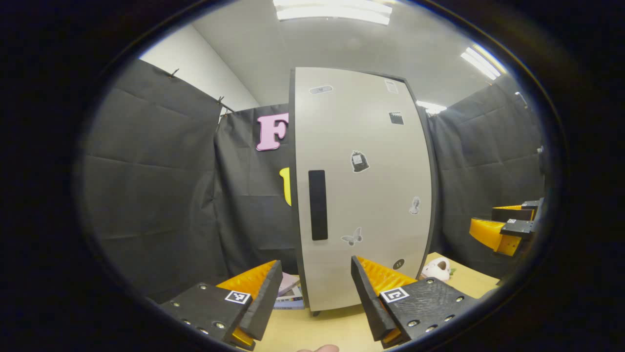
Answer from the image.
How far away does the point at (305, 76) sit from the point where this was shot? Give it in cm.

38.8 centimetres

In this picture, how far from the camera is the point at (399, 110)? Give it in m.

0.379 metres

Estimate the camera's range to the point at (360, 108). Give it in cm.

37.6 centimetres

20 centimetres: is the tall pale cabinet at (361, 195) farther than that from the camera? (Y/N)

Y

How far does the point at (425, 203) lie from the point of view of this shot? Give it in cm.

35.8 centimetres

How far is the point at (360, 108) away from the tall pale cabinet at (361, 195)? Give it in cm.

26.3 centimetres

